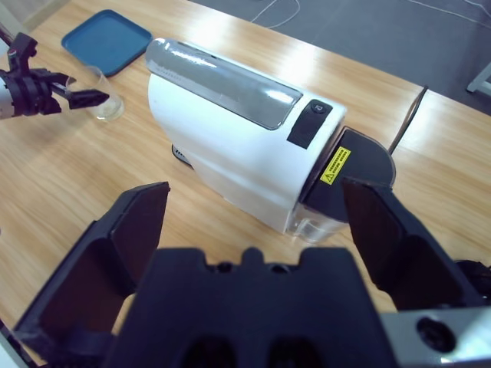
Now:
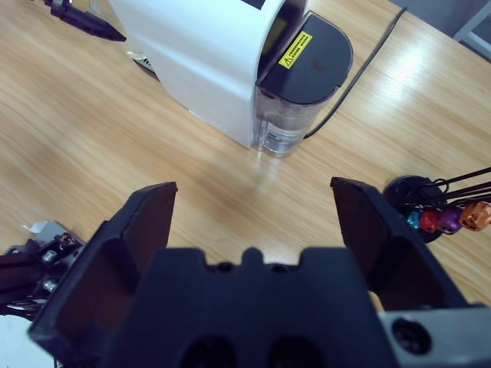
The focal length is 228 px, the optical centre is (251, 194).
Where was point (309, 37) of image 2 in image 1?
[348, 151]
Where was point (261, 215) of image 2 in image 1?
hidden
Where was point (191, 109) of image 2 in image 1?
[225, 197]
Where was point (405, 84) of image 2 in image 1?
[435, 160]
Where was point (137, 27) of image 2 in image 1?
[184, 145]
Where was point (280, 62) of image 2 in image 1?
[321, 178]
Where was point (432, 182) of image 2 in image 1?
[485, 267]
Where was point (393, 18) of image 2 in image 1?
[417, 98]
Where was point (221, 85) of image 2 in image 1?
[262, 195]
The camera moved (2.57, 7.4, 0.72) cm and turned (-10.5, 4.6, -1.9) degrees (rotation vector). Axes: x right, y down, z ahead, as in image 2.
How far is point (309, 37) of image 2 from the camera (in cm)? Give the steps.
In image 1: (348, 151)
Lens distortion: small
Without the rotation = (348, 151) rotated by (10.5, -4.6, 1.9) degrees = (333, 111)
Disparity in y = 111 − 37 = 74 px
Pixels from centre = 111 − 194 = -83 px
Depth = (focal length × move down − pixels from centre × move ahead) ÷ disparity = (228 × 7.4 − (-83) × 0.72) ÷ 74 = (1687.2 − (-59.76)) ÷ 74 = 1746.96 ÷ 74 = 23.6 cm
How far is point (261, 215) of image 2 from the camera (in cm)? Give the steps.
In image 1: hidden, so can't triangulate
Depth ≈ 36.7 cm
